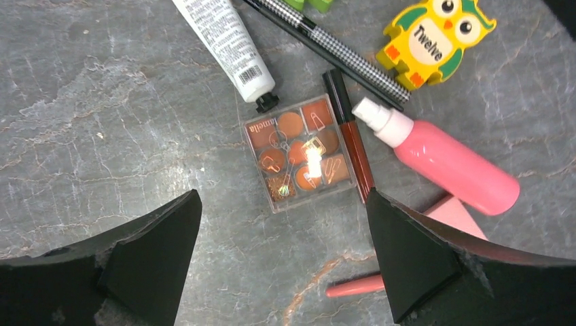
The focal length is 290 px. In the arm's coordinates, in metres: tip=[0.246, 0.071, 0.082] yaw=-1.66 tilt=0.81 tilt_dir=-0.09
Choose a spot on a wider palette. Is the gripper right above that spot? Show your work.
Wider palette: at (297, 142)
Spot straight below the gripper: (283, 179)
Error right in the picture ≈ 0.010 m
Error up in the picture ≈ 0.027 m
Picture right, in the arm's axes = (cos(yaw), sin(yaw)) = (cos(-1.66), sin(-1.66)) = (-0.089, -0.996)
Picture up, in the arm's axes = (-sin(yaw), cos(yaw)) = (0.996, -0.089)
Move = error right × picture right + error up × picture up = 0.010 × (-0.089, -0.996) + 0.027 × (0.996, -0.089) = (0.026, -0.012) m
Target = tip + move = (0.246, 0.071) + (0.026, -0.012) = (0.272, 0.059) m
Distance to move = √(0.026² + (-0.012)²) = 0.029 m
Lined up (within 0.02 m)? 0.029 ≥ 0.02, so no
